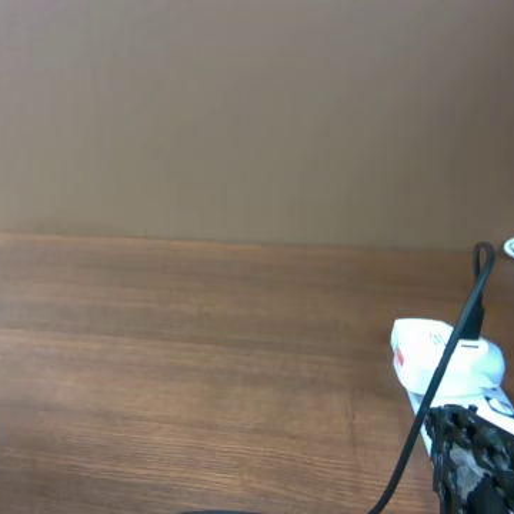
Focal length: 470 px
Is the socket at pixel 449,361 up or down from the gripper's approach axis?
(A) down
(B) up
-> (A)
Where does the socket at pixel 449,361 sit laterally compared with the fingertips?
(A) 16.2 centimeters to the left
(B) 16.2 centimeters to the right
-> (B)
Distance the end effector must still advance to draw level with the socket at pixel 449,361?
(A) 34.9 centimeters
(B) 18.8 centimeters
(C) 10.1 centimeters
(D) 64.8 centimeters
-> (B)
